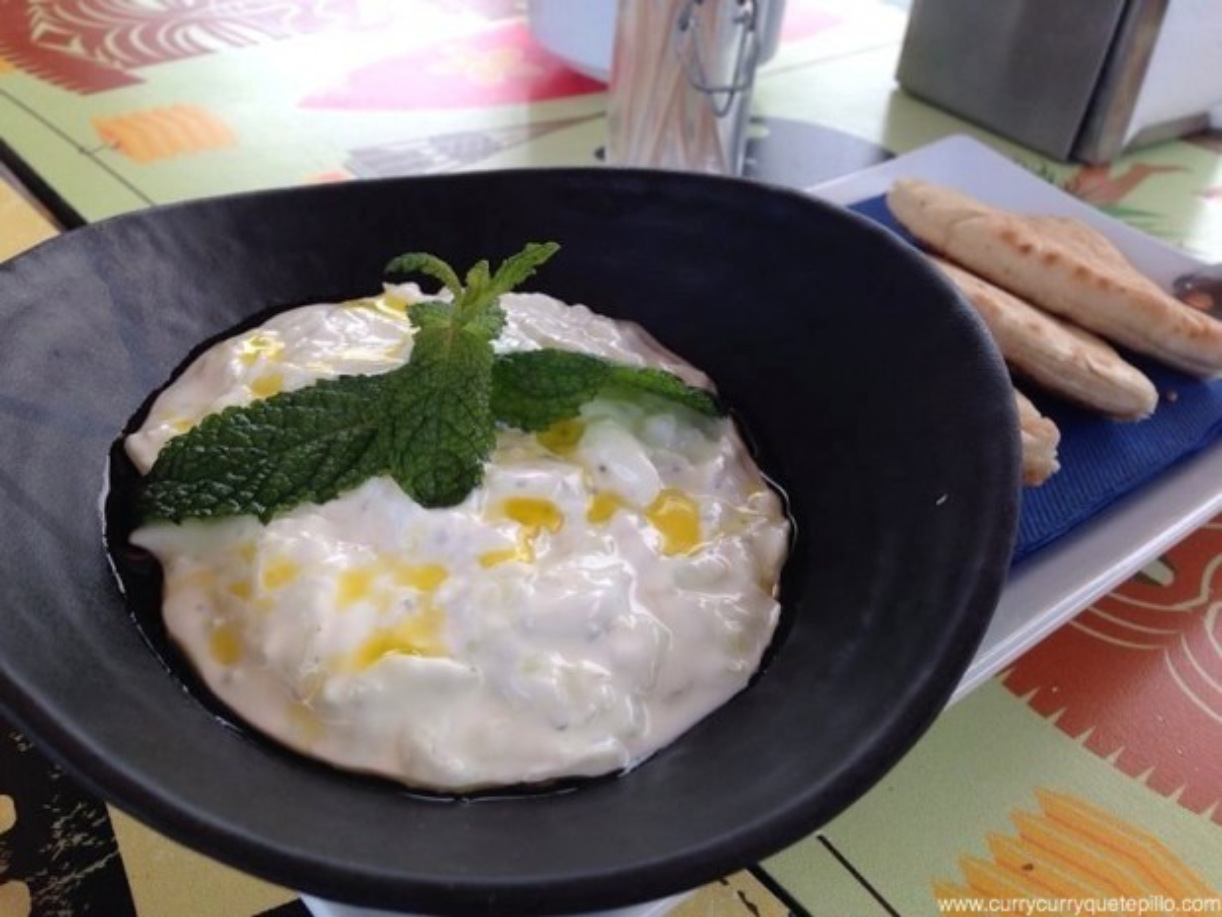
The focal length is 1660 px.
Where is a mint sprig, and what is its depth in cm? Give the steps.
Pixel: (395, 413)
Opposite edges: (142, 495), (714, 397)
Apparent span = sqrt((714 - 142)**2 + (495 - 397)**2) = 580 px
True span ~ 9.7 cm
Distance from the camera = focal length * true span / apparent span = 1660 * 9.7 / 580 = 27.8 cm
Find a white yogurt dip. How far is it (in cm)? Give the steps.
Pixel: (481, 580)
Opposite edges: (133, 539), (771, 586)
Apparent span = sqrt((771 - 133)**2 + (586 - 539)**2) = 640 px
True span ~ 10.2 cm
Distance from the camera = focal length * true span / apparent span = 1660 * 10.2 / 640 = 26.5 cm
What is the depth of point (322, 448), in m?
0.276
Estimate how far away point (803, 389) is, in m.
0.310
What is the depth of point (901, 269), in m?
0.298
